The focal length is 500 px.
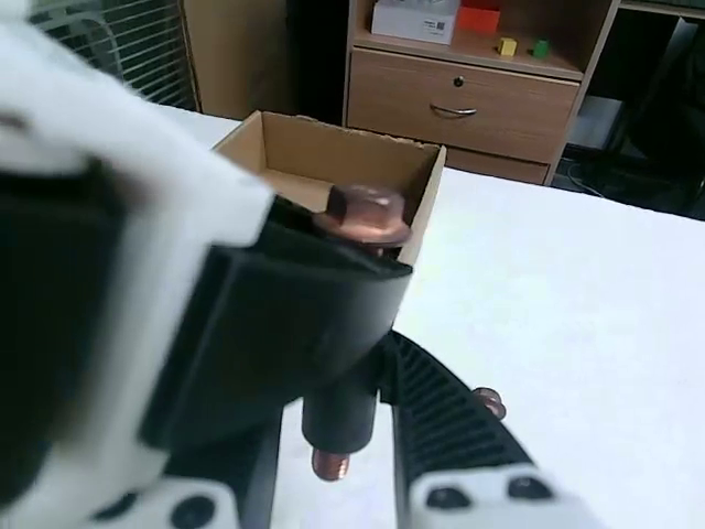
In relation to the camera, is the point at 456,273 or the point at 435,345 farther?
the point at 456,273

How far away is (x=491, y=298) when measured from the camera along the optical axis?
30.6 centimetres

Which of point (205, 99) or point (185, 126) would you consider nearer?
point (185, 126)

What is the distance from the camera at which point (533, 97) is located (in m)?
0.942

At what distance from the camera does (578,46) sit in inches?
38.54

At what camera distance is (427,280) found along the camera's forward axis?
315 millimetres

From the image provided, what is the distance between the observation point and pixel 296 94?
149.6 cm

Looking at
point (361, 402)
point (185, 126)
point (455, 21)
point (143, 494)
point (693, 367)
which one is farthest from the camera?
point (455, 21)

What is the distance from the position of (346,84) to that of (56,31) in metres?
0.525

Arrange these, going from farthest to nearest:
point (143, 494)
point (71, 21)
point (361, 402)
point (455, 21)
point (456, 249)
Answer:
point (455, 21)
point (71, 21)
point (456, 249)
point (361, 402)
point (143, 494)

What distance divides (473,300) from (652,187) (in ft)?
4.586

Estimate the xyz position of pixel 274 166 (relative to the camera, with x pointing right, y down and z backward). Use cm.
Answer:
(-5.8, -7.2, -39.9)

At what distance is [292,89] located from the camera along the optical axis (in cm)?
146.2

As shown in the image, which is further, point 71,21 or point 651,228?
point 71,21

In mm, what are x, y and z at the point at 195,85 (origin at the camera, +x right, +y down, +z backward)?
(-332, -374, -1092)

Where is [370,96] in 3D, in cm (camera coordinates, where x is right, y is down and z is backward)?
(4.8, -33.4, -104.1)

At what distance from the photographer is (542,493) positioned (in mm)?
76

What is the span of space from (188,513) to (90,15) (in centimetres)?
99.0

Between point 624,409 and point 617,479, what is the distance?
41 mm

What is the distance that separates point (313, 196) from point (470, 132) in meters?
0.726

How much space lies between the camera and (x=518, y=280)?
320mm

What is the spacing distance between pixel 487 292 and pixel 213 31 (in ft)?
3.250

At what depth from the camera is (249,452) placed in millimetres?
87
